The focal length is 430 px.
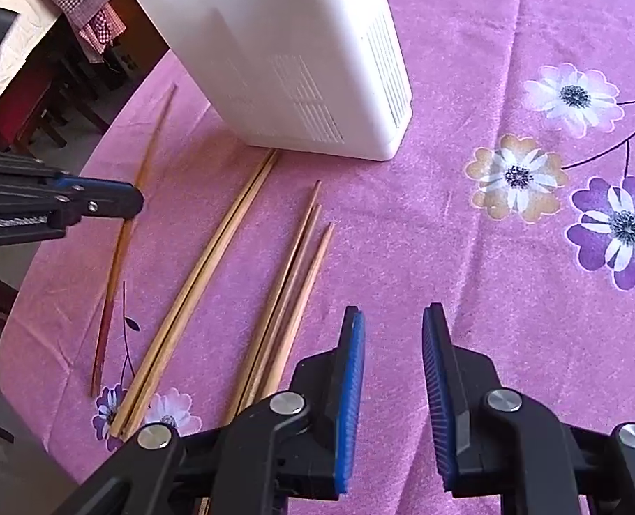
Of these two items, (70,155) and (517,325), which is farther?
(70,155)

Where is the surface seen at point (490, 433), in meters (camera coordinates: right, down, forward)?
(0.032, 0.035, 0.073)

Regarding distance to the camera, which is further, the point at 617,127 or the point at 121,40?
the point at 121,40

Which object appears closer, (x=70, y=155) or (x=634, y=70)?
(x=634, y=70)

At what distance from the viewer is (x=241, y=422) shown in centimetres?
7.8

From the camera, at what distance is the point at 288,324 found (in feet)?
0.804

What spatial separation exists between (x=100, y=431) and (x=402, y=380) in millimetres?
221

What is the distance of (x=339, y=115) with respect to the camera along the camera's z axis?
0.798ft

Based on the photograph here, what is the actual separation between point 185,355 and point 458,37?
320mm

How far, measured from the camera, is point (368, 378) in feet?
0.714

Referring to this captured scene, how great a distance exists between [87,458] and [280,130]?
281mm

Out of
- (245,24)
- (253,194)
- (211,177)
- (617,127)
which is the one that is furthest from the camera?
(211,177)

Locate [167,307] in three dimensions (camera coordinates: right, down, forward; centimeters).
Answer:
(-10.7, 3.6, 29.1)

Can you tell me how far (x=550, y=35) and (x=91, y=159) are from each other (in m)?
0.475

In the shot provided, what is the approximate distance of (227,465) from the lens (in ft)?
0.220

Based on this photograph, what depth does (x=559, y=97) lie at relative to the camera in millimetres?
247

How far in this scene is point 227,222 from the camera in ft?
0.982

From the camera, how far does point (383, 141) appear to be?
0.840ft

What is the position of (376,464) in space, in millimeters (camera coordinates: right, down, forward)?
(26, 104, 196)

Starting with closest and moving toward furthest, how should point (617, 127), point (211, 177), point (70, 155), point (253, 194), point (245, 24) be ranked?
1. point (245, 24)
2. point (617, 127)
3. point (253, 194)
4. point (211, 177)
5. point (70, 155)

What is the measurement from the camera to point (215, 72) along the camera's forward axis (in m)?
0.252

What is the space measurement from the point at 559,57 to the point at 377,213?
7.48 inches

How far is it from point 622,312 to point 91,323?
1.207ft
